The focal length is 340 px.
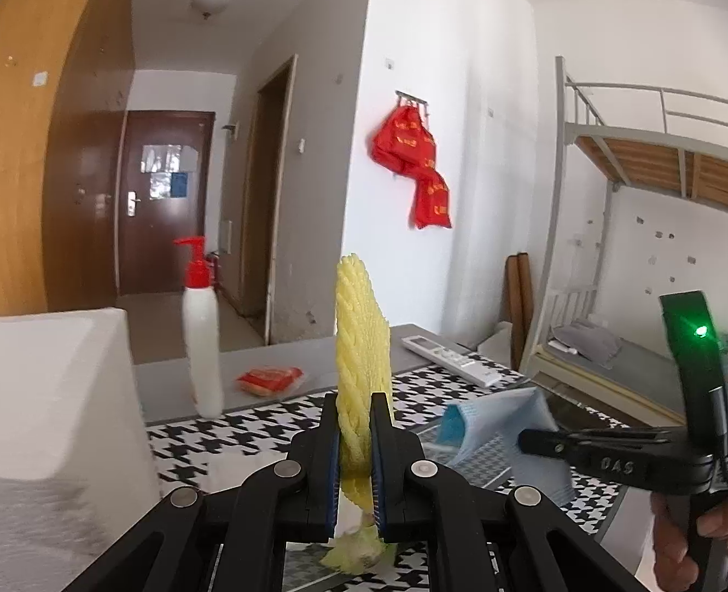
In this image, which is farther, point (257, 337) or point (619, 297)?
point (257, 337)

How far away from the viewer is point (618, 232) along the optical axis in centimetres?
173.9

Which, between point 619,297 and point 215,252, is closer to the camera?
point 619,297

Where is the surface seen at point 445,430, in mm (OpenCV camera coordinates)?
(45, 74, 171)

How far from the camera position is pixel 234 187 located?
2899 mm

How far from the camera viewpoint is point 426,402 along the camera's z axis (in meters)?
0.426

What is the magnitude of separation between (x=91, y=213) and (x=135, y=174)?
147.4 centimetres

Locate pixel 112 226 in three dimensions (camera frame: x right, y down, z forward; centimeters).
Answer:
(-251.5, -74.4, 264.6)

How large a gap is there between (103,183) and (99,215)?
1.001 ft

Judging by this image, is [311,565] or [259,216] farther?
[259,216]

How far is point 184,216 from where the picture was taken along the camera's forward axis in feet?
10.693

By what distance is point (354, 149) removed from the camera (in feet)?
4.450

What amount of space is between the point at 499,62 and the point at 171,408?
250.1cm

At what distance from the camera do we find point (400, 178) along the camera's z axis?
1527 millimetres

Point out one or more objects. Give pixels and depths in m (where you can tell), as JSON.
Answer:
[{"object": "mask", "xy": [500, 423], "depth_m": 0.184}, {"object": "bunk bed", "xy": [659, 167]}, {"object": "white foam box", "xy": [17, 427]}, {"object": "yellow foam net sleeve", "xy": [359, 352]}]

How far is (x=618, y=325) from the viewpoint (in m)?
1.749

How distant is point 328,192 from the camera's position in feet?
5.004

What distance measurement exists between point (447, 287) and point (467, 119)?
1.003m
